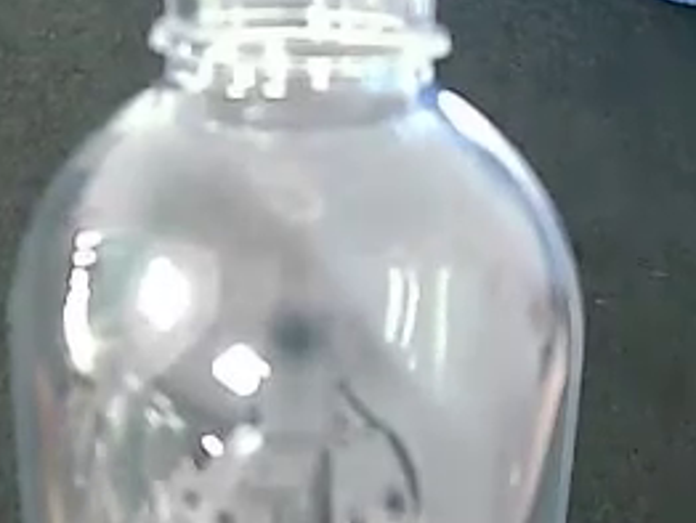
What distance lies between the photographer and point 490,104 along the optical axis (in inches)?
10.60

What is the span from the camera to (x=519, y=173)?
26.0cm

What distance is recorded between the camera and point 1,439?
252 mm

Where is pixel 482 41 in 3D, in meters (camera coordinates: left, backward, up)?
(-0.030, -0.276, 0.049)

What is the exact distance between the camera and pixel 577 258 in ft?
0.826

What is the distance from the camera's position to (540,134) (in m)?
0.265

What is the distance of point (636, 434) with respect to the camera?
0.235 meters

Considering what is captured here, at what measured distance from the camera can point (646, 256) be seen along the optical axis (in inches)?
9.84

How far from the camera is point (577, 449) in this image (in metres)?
0.235

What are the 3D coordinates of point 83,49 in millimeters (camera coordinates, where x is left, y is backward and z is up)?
(62, -292, 50)

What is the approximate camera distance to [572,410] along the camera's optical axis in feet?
0.777

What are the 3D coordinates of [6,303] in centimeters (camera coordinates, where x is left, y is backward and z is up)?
(7.5, -26.5, -0.9)
